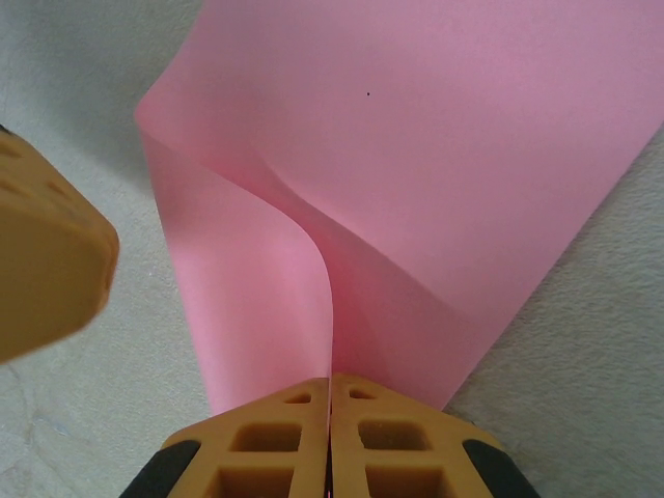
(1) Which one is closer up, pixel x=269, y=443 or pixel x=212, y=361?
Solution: Pixel x=269, y=443.
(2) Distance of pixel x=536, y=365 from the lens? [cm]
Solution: 7.7 cm.
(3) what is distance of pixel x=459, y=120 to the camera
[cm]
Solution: 7.8 cm.
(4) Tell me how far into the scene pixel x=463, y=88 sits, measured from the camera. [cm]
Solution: 7.7 cm.
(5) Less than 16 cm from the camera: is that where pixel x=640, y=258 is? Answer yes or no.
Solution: Yes.
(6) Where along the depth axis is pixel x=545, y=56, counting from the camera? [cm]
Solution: 7.1 cm.
